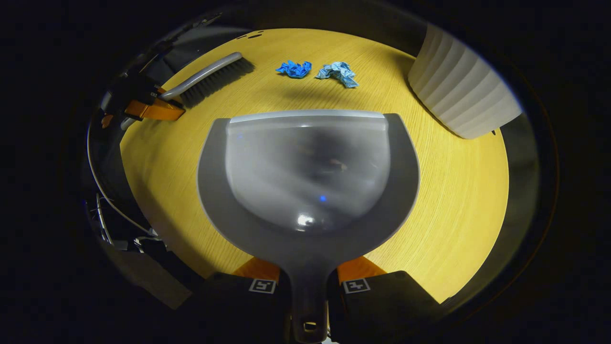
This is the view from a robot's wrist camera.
| pixel (349,163) observed depth | 15.4 cm |
| pixel (222,189) observed depth | 14.0 cm |
| pixel (194,221) camera distance | 15.1 cm |
| depth of pixel (352,264) | 8.8 cm |
| distance pixel (177,141) to pixel (252,226) | 20.8 cm |
| depth of pixel (252,226) | 12.9 cm |
| pixel (177,141)-pixel (263,227) closer to camera | pixel (263,227) |
